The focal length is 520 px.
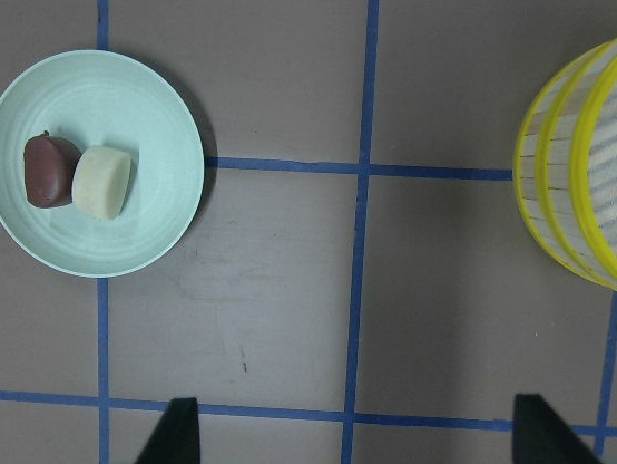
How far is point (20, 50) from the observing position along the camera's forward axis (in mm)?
470

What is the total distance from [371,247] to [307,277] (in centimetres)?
6.6

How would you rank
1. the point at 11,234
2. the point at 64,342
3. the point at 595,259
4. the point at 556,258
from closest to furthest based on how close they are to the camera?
1. the point at 595,259
2. the point at 556,258
3. the point at 11,234
4. the point at 64,342

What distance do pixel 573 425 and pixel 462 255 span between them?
0.645 feet

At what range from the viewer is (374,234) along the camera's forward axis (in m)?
0.477

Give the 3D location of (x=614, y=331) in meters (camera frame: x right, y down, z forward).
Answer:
(0.284, 0.093, 0.477)

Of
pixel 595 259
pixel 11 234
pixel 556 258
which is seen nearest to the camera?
pixel 595 259

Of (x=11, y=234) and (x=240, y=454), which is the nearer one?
(x=11, y=234)

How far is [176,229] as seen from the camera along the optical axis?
0.464 metres

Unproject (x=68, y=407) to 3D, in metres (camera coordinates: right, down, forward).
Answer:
(-0.238, 0.174, 0.516)

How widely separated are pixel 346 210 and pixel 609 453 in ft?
1.130

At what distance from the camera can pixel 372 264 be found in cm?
48.1

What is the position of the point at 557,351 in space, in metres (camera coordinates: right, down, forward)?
(0.233, 0.112, 0.482)

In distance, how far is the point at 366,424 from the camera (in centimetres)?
50.2

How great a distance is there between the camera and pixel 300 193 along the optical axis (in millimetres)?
475

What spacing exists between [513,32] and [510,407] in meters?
0.345

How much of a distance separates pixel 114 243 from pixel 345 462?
0.307 metres

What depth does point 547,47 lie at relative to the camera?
1.463 ft

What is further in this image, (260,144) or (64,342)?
(64,342)

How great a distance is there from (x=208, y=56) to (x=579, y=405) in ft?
1.557

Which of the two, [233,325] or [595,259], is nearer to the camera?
[595,259]

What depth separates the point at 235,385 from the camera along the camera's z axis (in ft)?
1.652

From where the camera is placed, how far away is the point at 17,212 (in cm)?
47.6
